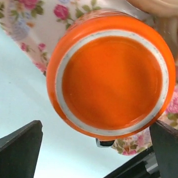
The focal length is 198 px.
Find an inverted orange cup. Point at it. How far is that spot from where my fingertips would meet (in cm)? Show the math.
Where the fingertips would meet: at (95, 125), depth ≈ 14.9 cm
Inverted orange cup: at (110, 76), depth ≈ 11.5 cm
Ahead = object depth − fingertip depth = 11.5 − 14.9 = -3.4 cm
Right of the fingertips ≈ 0.9 cm
Down from the fingertips ≈ -3.2 cm
Distance = √(ahead² + right² + down²) = √((-3.4)² + 0.9² + (-3.2)²) = 4.8 cm
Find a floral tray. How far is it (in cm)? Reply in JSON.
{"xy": [30, 15], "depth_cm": 17.9}
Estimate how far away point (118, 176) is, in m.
0.27
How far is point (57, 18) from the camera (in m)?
0.18
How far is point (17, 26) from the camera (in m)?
0.18
